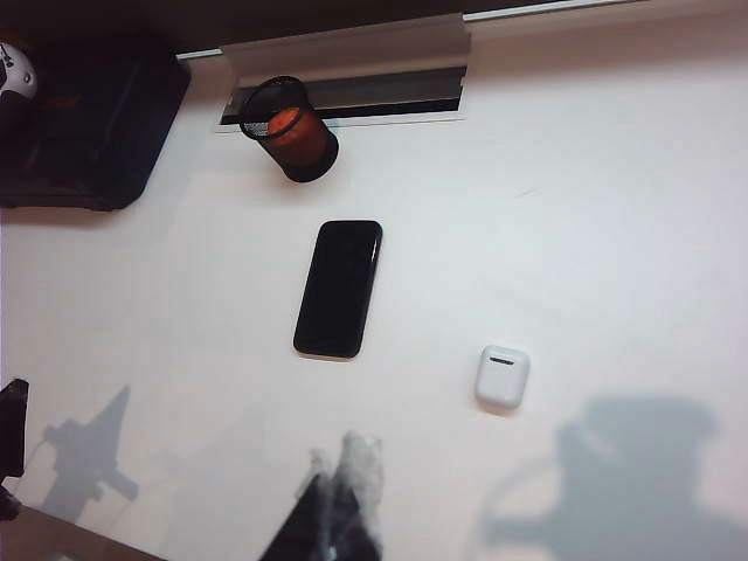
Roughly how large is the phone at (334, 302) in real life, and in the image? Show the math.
Actual span ~ 16.2 cm
Endpoints: (324, 356), (350, 222)
Apparent span = sqrt((350 - 324)**2 + (356 - 222)**2) = 136 px
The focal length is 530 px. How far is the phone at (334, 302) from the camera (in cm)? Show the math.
Depth = focal length * actual span / apparent span = 530 * 16.2 / 136 = 63.1 cm
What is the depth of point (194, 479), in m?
0.580
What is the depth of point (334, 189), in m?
0.672
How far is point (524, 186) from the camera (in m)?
0.579
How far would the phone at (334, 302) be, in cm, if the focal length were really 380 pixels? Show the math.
Depth = focal length * actual span / apparent span = 380 * 16.2 / 136 = 45.3 cm
